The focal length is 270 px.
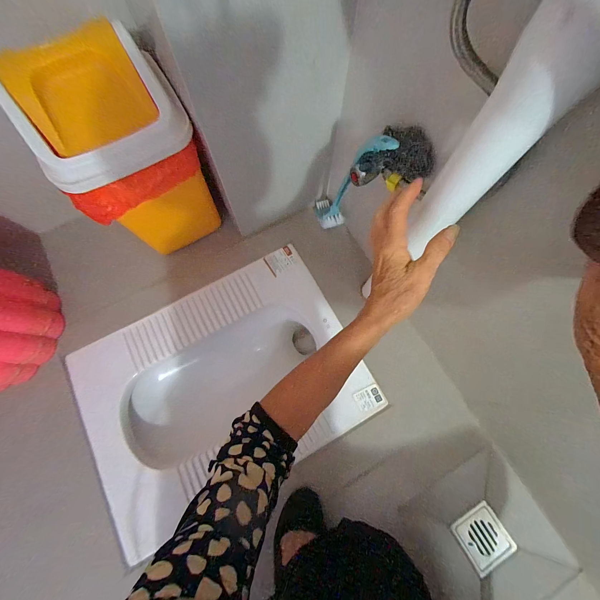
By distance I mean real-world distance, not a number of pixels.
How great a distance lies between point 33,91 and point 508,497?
1.04m

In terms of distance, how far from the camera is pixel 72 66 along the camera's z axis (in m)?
0.42

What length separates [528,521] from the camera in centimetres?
52.4

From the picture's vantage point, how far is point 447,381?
590mm

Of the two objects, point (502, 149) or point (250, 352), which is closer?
point (502, 149)

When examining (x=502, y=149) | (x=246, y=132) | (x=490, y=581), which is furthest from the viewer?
(x=490, y=581)

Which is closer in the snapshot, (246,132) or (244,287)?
(246,132)

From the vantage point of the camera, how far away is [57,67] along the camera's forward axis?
39.3cm

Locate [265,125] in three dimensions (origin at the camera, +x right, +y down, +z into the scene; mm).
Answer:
(-58, -297, 452)

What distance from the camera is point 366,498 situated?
538mm

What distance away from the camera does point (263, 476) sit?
248mm

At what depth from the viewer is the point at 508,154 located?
0.22 m

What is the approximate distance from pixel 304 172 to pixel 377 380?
1.626 ft

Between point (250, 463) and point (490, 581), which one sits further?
point (490, 581)

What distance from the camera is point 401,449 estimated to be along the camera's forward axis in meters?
0.57

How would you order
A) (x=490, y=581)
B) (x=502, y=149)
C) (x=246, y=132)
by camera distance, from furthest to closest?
(x=490, y=581)
(x=246, y=132)
(x=502, y=149)

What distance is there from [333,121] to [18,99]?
0.47 metres

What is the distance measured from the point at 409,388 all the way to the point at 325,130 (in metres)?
0.57

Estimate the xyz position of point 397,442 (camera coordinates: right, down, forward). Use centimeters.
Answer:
(21.0, 30.5, 57.1)

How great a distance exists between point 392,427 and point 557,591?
389 millimetres

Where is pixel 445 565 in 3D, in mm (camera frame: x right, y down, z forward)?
(280, 511, 513)

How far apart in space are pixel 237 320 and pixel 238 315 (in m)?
0.01

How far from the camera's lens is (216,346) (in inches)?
25.17
